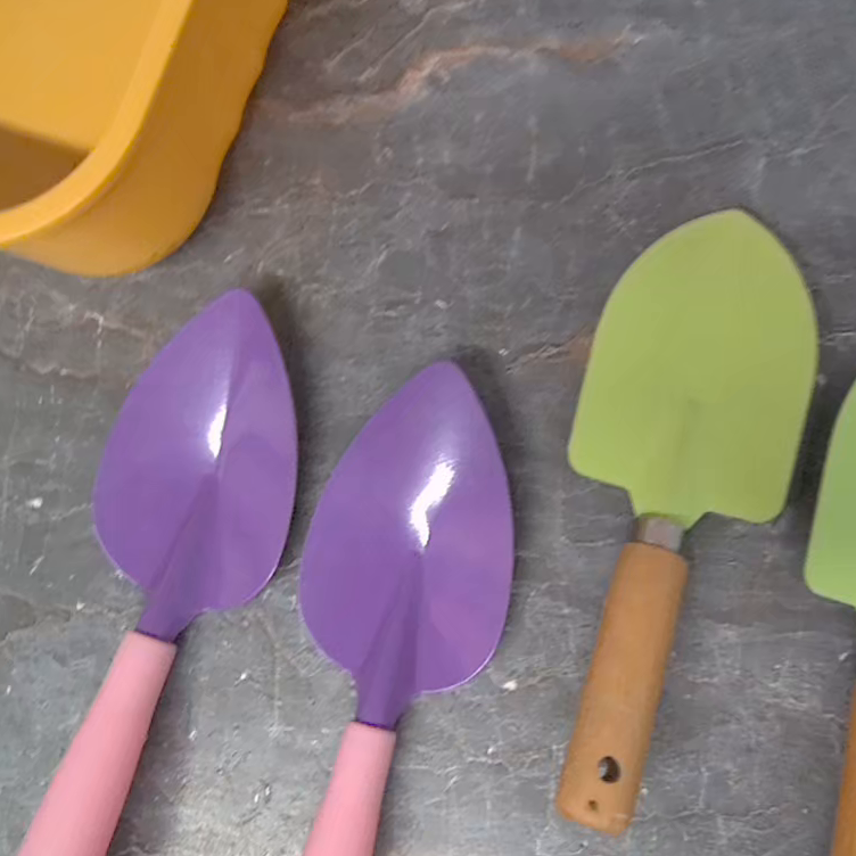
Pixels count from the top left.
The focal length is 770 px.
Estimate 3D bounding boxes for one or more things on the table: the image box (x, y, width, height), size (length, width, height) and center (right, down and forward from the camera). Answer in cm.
1. green trowel: [557, 211, 260, 623]; [18.4, 7.2, 3.7]; [7.7, 2.1, 23.3] cm

